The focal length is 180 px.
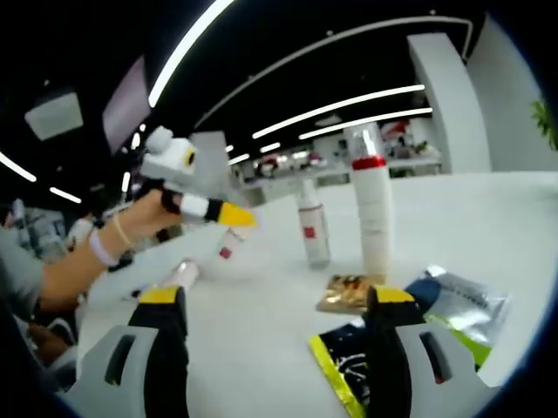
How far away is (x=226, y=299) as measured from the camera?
0.20m

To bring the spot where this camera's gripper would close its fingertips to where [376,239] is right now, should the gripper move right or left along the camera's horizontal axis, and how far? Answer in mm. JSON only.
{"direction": "right", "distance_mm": 94}

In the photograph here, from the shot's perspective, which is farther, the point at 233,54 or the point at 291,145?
the point at 291,145

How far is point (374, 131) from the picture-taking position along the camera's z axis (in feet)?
0.53

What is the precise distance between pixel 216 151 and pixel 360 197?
4302 millimetres

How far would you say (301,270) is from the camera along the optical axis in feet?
0.80

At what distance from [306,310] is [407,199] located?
0.43 m

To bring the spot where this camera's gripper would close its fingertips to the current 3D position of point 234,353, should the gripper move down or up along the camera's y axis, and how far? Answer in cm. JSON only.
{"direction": "down", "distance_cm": 6.8}

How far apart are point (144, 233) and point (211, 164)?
13.331 ft

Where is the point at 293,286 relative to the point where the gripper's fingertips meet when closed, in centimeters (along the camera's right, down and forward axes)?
(0.8, 3.8, 8.2)

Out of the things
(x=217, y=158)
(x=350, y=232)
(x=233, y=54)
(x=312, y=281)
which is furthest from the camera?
(x=217, y=158)

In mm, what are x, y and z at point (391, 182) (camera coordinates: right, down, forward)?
(516, -118, 719)

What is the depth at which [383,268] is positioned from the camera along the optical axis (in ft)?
0.59

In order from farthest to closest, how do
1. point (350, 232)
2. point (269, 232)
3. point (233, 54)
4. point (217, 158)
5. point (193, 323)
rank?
point (217, 158) > point (233, 54) > point (269, 232) > point (350, 232) > point (193, 323)

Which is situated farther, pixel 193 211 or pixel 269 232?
pixel 269 232

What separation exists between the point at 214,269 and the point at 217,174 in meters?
3.97

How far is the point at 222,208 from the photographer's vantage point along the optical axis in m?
0.20

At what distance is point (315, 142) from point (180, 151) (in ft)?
16.46

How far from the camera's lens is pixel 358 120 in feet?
12.90

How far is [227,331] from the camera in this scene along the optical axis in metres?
0.15

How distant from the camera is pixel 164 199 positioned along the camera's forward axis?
0.20 m

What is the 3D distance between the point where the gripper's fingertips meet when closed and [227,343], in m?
0.09

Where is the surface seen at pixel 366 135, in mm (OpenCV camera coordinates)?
(92, -76, 166)

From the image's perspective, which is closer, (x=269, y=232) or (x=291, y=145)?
(x=269, y=232)

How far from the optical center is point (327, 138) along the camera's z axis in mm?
4615

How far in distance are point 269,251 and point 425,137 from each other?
509.5 centimetres

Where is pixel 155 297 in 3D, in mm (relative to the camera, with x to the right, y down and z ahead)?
(-67, 49, 77)
